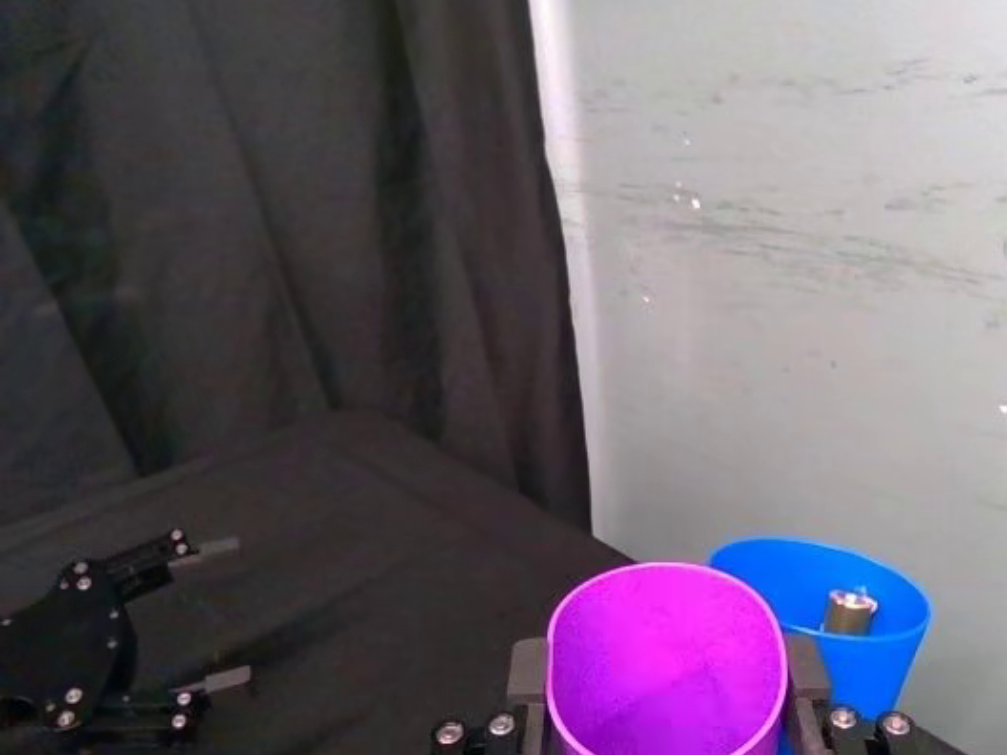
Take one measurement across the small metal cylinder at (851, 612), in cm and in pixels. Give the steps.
Real span ~ 1.9 cm
Edge pixels: (824, 612), (876, 612)
Span in the image = 876 - 824 = 52 px
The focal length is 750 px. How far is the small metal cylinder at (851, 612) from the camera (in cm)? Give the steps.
Depth = focal length * real span / span in the image = 750 * 1.9 / 52 = 27.4 cm
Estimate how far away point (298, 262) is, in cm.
76.2
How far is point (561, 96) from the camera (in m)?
0.823
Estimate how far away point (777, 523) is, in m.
0.833
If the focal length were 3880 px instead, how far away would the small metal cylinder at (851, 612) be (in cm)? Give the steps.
Depth = focal length * real span / span in the image = 3880 * 1.9 / 52 = 141.8 cm
